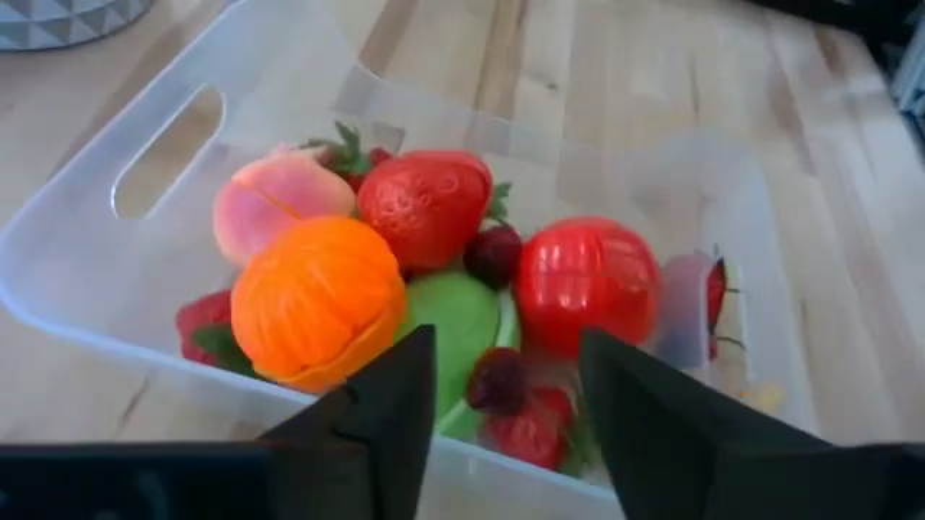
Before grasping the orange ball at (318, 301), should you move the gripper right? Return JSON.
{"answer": false}
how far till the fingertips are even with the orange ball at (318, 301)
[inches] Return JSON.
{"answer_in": 0.6}
